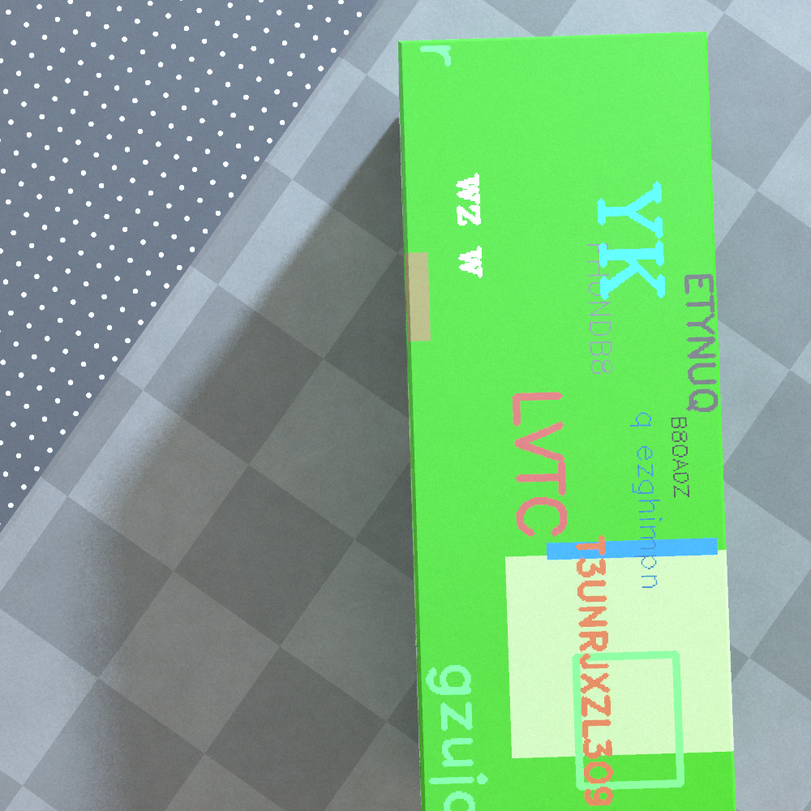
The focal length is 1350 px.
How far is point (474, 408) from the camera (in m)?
0.310
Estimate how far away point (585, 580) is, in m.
0.309
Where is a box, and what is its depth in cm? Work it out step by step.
Location: (565, 424)
Endpoints: (409, 430), (721, 420)
Size in pixels = √((721 - 409)² + (430 - 420)²) = 312 px
Physical size ≈ 7.1 cm
Depth = focal length × physical size / size in pixels = 1350 × 7.1 / 312 = 30.7 cm
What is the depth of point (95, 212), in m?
1.001
